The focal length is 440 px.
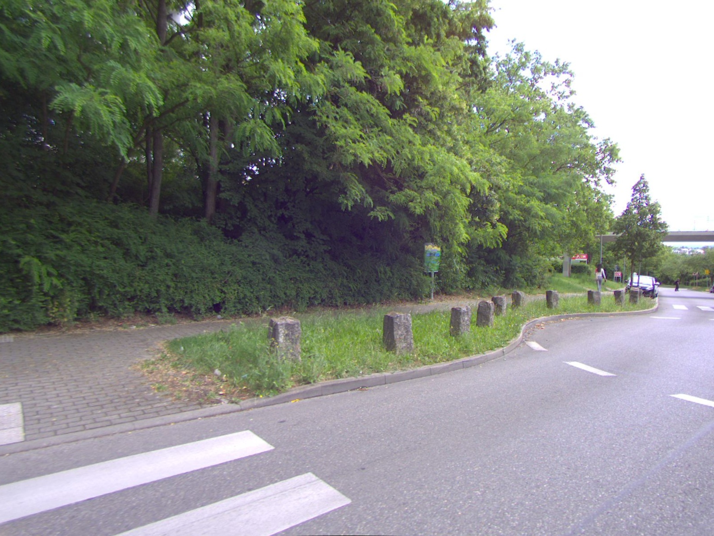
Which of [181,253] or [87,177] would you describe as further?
[87,177]

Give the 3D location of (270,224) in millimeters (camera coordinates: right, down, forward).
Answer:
(-2220, -1075, 11218)

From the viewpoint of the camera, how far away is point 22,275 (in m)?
6.84

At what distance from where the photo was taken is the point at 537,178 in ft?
63.7

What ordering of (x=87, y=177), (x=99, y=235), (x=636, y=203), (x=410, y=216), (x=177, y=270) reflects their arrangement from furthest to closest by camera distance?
(x=636, y=203), (x=410, y=216), (x=87, y=177), (x=177, y=270), (x=99, y=235)

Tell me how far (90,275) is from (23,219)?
1263 millimetres

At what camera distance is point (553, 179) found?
19.4 m

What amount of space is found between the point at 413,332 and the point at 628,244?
81.4 feet

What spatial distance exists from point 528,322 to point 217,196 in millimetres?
9023

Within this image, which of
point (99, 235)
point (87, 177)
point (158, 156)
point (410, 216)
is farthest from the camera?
point (410, 216)

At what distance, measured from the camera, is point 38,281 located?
6874 millimetres

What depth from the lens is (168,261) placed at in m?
8.52

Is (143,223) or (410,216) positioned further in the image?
(410,216)

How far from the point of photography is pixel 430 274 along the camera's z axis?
15652mm

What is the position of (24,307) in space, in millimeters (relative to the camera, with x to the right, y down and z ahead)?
(-5188, 593, 6779)

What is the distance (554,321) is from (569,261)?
140ft

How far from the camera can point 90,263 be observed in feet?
23.9

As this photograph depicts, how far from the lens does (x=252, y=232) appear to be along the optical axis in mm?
11068

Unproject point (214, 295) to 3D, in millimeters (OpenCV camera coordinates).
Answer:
(-2994, 542, 9180)

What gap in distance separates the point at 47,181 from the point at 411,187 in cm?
712

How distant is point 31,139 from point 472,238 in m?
10.7

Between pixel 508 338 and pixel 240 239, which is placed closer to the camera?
pixel 508 338

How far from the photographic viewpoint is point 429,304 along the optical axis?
13.2m
